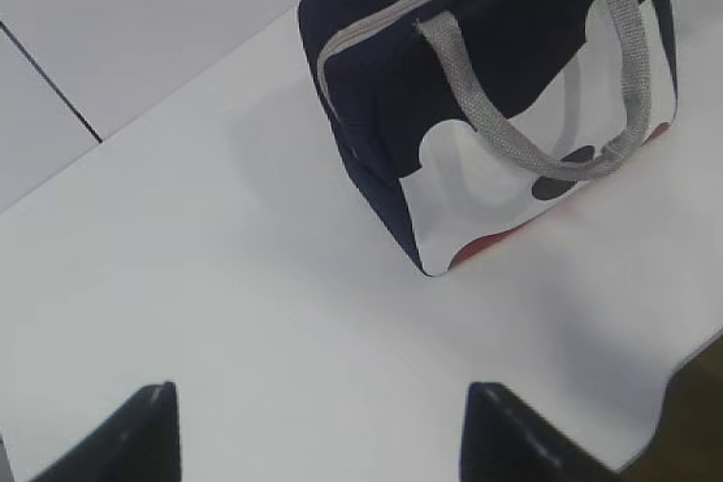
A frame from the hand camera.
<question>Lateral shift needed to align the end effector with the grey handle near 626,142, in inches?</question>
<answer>Roughly 8.5 in to the right for the grey handle near 626,142.</answer>
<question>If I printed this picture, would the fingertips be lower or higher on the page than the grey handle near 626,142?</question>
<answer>The fingertips are lower in the picture.</answer>
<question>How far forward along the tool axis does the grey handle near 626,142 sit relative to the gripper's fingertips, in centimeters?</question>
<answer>Approximately 35.4 cm.</answer>
